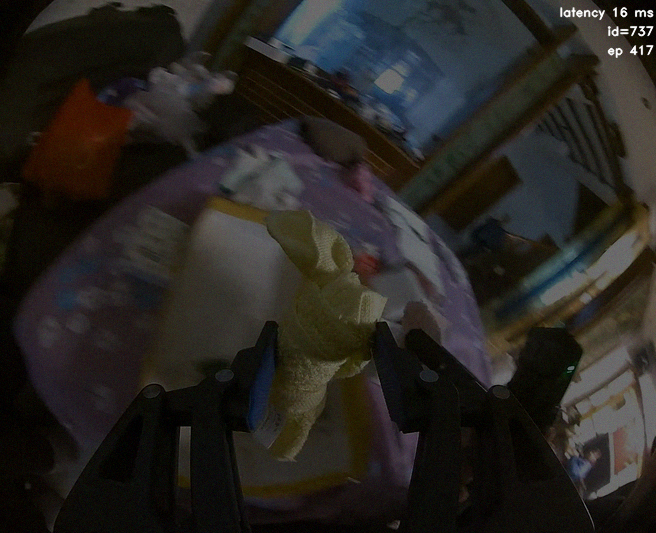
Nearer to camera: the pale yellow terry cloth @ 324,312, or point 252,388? point 252,388
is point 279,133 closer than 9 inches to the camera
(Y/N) N
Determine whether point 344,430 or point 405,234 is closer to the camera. point 344,430
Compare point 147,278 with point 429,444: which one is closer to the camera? point 429,444
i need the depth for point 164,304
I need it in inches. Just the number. 8.0
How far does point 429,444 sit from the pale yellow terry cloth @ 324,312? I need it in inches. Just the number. 2.7
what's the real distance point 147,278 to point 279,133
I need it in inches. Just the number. 20.0
